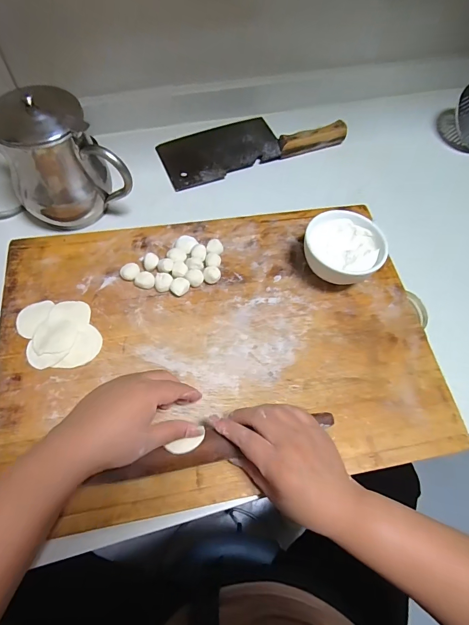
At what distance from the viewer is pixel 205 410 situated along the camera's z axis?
38.4 centimetres

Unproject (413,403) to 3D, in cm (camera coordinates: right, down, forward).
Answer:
(20.4, 10.4, 40.4)

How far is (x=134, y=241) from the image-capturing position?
0.485 metres

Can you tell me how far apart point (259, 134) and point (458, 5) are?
435mm

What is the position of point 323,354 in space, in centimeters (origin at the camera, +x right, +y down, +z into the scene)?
(10.6, 5.0, 42.5)

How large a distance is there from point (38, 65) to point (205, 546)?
788mm

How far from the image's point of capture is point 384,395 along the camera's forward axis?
406 millimetres

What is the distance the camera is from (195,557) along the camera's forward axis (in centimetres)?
58.6

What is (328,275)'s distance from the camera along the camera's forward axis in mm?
438

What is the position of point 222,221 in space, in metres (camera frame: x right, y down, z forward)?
(-0.016, -0.127, 0.513)

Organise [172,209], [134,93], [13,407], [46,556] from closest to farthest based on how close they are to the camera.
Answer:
[46,556] < [13,407] < [172,209] < [134,93]

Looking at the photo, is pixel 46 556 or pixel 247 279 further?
pixel 247 279

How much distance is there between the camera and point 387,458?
1.225ft

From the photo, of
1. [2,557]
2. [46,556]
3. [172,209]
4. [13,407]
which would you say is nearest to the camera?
[2,557]

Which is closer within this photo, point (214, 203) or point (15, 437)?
point (15, 437)

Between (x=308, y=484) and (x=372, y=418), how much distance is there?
129mm

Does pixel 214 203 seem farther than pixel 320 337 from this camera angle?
Yes

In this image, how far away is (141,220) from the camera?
1.769ft

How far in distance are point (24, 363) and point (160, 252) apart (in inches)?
8.30

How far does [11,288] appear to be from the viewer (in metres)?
0.438

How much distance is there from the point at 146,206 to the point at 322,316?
1.004ft

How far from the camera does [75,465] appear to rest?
0.260 metres

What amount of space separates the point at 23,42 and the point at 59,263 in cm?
29.9
